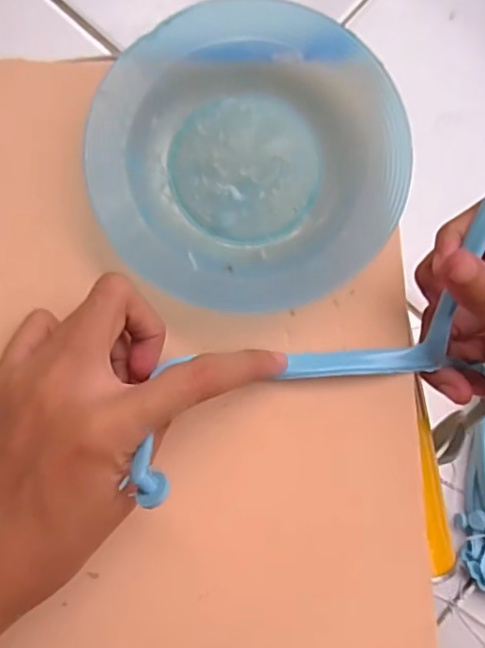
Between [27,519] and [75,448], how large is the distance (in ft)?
0.09

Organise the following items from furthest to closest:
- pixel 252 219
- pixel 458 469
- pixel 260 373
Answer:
pixel 458 469 → pixel 252 219 → pixel 260 373

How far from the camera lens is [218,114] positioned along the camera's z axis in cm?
24.6

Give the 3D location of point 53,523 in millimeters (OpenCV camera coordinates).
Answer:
(-64, 67, 193)

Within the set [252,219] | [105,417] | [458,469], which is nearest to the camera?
[105,417]

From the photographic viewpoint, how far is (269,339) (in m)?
0.25

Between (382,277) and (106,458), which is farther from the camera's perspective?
(382,277)

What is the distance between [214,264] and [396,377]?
9.1 centimetres

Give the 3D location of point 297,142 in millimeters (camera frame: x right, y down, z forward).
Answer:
(24, -80, 248)

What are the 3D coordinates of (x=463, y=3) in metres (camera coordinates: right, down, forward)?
(0.205, -0.297, 0.515)

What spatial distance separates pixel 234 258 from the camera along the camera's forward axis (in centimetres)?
24.1

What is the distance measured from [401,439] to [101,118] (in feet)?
0.60

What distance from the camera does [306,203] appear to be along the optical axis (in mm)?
249

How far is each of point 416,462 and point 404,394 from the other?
0.093ft

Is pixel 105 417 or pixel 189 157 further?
pixel 189 157

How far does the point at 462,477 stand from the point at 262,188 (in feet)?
1.14

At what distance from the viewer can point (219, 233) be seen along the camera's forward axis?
0.25m

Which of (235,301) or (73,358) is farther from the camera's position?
(235,301)

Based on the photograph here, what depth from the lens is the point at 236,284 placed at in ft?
0.76

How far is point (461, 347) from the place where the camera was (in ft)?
0.86

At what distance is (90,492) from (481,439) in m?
0.38

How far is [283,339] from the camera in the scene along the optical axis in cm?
24.9

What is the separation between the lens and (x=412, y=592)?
241mm
